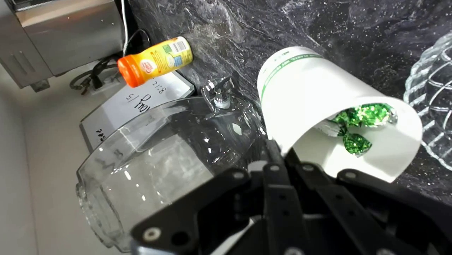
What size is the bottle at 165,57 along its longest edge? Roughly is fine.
Roughly 0.17 m.
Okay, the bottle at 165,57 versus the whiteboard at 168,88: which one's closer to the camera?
Should be the bottle.
